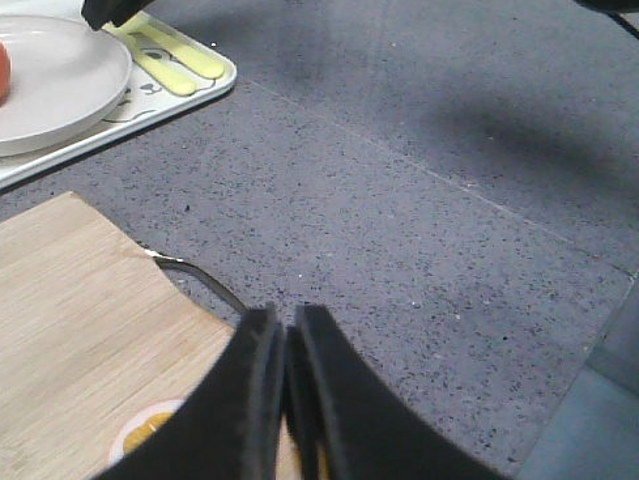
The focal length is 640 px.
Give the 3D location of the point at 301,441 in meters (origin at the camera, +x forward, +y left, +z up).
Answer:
(0.104, 0.003, -0.032)

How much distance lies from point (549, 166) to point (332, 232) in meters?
0.190

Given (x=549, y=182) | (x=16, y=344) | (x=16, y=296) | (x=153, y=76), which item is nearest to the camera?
(x=16, y=344)

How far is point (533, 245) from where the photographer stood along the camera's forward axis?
427 mm

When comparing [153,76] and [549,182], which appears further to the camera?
[153,76]

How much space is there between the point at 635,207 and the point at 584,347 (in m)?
0.150

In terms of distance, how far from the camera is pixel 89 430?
28.4 centimetres

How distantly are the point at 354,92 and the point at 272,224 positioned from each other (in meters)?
0.190

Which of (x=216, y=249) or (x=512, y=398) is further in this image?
(x=216, y=249)

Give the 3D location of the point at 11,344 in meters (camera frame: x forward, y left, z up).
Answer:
(0.311, 0.151, -0.051)

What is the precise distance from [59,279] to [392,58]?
38.9cm

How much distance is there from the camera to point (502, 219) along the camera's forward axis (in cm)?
44.4

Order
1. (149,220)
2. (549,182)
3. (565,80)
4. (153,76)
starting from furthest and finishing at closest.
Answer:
(565,80) → (153,76) → (549,182) → (149,220)

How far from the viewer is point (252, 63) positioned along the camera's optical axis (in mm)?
574

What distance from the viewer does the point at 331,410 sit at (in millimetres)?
84

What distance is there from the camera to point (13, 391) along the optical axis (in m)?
0.293

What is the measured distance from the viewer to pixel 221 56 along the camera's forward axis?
54.6 cm

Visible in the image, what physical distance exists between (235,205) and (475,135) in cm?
21.2

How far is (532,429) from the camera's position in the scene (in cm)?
32.8

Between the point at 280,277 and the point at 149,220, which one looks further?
the point at 149,220

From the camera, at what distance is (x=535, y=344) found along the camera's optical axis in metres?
0.366

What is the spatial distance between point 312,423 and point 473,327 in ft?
0.959

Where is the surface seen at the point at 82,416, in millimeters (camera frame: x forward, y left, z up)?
(288, 106, -79)
